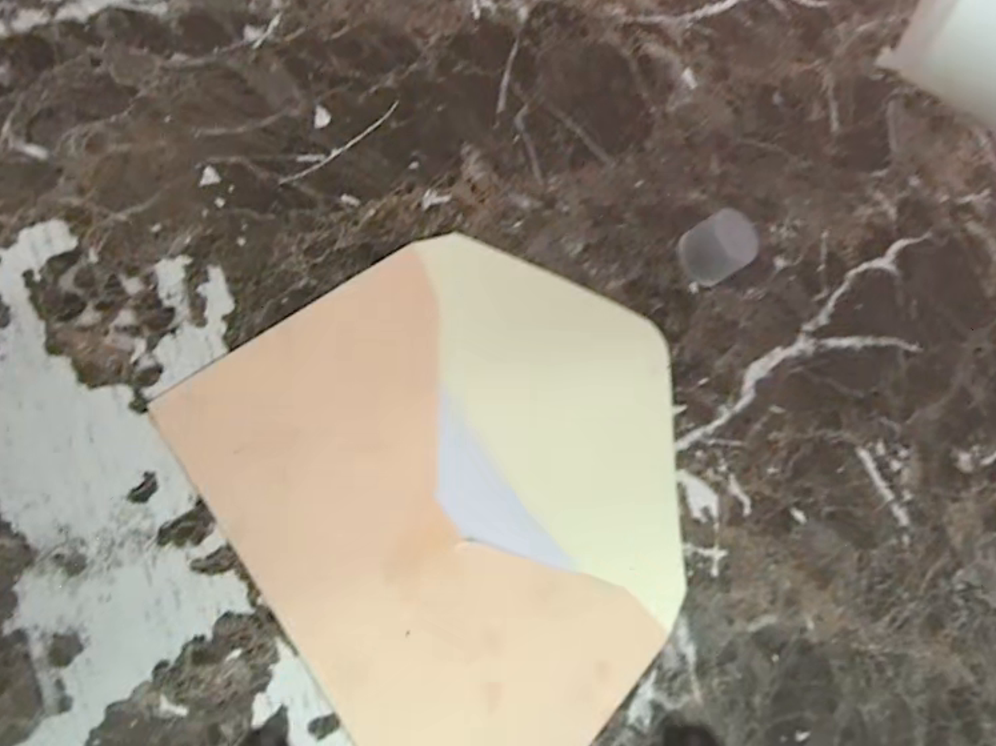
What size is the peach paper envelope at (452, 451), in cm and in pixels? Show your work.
Physical size ~ 16.0 cm
Edges: (347, 282), (613, 711)
Size in the image = sqrt((613 - 347)**2 + (711 - 282)**2) = 505 px
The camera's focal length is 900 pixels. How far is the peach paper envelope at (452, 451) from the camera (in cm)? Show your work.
Depth = focal length * physical size / size in the image = 900 * 16.0 / 505 = 28.5 cm
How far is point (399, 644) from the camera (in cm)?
27.0
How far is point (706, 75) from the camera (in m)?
0.476
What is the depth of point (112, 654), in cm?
23.3
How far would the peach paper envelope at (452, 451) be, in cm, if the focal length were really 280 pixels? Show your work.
Depth = focal length * physical size / size in the image = 280 * 16.0 / 505 = 8.9 cm
